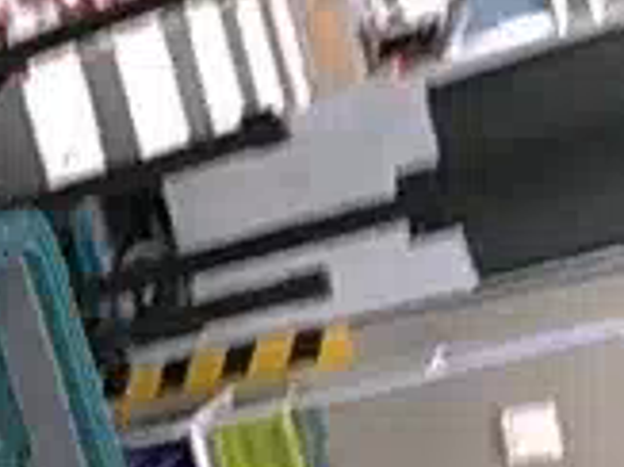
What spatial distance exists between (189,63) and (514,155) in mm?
2992

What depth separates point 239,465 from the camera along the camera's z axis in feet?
6.263

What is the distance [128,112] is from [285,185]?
1.271 metres

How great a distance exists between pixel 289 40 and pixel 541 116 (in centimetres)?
531.4

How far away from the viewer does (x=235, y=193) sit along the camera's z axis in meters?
2.183

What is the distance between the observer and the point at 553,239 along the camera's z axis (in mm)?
1354

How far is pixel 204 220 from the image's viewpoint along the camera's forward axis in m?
2.200

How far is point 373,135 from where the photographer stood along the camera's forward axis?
6.932 ft

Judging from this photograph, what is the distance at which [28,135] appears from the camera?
96.57 inches

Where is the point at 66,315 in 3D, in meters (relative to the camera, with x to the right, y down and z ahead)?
(-0.124, 0.041, 0.404)

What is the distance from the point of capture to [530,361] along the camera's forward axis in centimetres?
205.5

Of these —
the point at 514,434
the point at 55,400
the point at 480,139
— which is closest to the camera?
the point at 55,400

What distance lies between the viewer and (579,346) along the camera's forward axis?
202.6 cm

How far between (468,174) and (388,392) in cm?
99.8

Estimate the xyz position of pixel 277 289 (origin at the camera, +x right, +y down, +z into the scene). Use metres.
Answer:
(-0.072, 0.108, 1.605)

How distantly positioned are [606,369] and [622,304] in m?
0.157

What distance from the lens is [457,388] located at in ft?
6.886

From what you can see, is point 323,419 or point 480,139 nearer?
point 480,139

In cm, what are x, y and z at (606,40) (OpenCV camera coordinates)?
(43.7, -28.9, 133.1)

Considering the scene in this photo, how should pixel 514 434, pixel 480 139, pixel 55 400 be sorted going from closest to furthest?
pixel 55 400, pixel 480 139, pixel 514 434

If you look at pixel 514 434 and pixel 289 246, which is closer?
pixel 289 246

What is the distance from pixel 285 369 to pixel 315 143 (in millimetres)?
583

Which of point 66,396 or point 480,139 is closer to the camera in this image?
point 66,396
